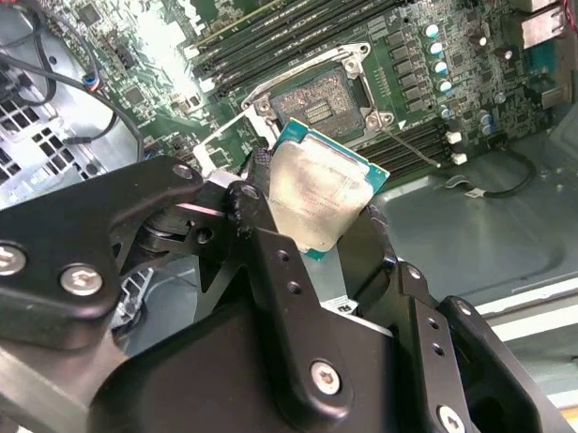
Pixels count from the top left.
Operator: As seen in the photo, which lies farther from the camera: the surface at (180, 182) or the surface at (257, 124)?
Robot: My answer is the surface at (257, 124).
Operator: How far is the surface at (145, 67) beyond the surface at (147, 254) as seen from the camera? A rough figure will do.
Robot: Around 17 centimetres deeper.
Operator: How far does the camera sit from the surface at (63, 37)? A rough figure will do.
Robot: The depth is 26 centimetres.
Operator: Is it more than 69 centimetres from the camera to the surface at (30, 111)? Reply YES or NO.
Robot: NO
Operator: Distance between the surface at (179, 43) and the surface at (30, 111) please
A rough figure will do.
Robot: Straight line: 14 centimetres.
